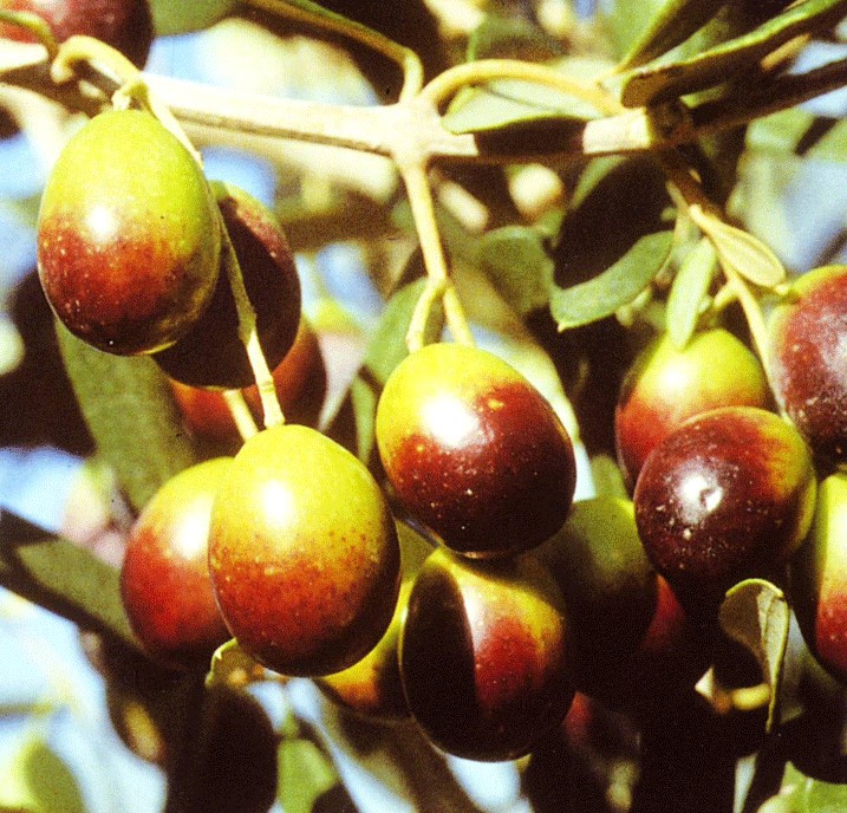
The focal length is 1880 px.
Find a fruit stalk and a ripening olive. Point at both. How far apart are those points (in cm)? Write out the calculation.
Fruit stalk: at (431, 262), depth ≈ 18.6 cm
Ripening olive: at (128, 235), depth ≈ 16.1 cm
Offset across the image ≈ 2.6 cm
Depth offset = 18.6 − 16.1 = 2.5 cm
Total distance = √(offset across the image² + depth offset²) = √(2.6² + 2.5²) = 3.6 cm
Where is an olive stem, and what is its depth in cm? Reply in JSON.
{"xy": [249, 333], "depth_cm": 16.8}
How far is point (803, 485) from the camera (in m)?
0.18
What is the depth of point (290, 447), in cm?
16.5
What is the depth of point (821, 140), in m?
0.25
